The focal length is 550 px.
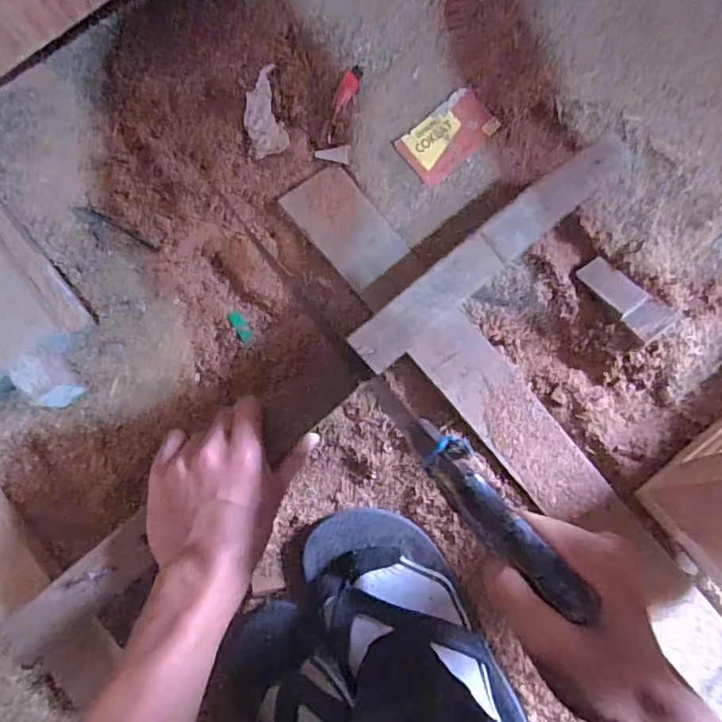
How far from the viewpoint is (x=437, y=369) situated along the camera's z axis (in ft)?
1.563

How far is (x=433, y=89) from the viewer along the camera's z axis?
500 mm

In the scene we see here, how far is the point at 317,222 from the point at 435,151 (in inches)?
4.93

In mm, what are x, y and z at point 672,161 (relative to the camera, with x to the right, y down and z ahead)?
(284, -182, 505)

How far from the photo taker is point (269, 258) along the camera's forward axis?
494 mm

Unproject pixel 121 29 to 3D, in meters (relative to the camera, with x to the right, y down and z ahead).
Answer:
(-0.204, -0.282, 0.472)

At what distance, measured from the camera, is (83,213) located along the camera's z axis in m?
0.472

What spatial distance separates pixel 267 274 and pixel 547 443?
28.5 centimetres

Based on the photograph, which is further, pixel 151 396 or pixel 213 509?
pixel 151 396

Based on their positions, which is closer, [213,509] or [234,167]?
[213,509]

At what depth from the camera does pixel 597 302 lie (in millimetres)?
487

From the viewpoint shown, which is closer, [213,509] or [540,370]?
[213,509]

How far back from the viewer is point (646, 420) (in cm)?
48.5

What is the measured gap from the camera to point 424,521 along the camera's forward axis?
1.574 feet

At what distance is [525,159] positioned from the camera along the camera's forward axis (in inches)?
19.97

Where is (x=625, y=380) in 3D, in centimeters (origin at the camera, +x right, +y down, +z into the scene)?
(23.2, 1.7, 48.5)

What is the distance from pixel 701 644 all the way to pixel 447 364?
12.34 inches

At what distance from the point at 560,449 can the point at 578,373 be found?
0.070m

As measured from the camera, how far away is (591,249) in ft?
1.651

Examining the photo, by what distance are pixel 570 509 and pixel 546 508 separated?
0.81 inches

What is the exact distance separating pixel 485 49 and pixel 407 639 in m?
0.509
